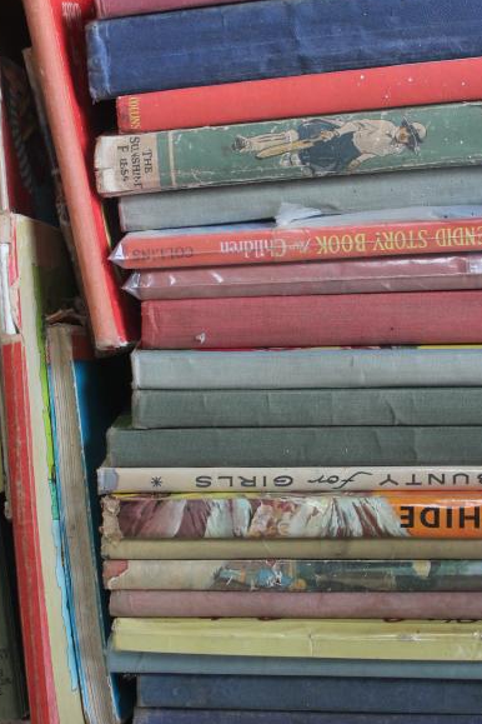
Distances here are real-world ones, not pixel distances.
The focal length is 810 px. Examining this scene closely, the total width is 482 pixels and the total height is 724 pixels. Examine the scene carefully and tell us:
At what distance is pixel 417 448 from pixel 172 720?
0.32 m

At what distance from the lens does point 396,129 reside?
60 centimetres

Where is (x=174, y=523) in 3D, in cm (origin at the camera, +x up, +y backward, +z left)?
(-13, -67, 5)

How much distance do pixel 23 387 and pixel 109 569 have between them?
0.56 feet

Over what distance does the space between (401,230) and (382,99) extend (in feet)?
0.33

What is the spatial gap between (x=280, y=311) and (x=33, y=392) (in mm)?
207

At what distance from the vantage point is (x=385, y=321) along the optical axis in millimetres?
636

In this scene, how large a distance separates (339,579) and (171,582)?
14cm

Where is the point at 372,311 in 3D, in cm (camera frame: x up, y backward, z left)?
(4, -64, -10)

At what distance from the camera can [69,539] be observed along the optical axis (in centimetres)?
70

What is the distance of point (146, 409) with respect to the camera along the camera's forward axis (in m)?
0.66

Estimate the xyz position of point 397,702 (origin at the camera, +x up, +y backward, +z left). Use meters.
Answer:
(-0.29, -0.69, -0.13)

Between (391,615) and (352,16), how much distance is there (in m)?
0.48

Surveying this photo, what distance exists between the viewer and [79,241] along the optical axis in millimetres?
643

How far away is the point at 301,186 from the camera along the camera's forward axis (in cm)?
63

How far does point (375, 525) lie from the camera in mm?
656

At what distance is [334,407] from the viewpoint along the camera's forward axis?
646 mm

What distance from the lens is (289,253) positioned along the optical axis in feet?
2.06
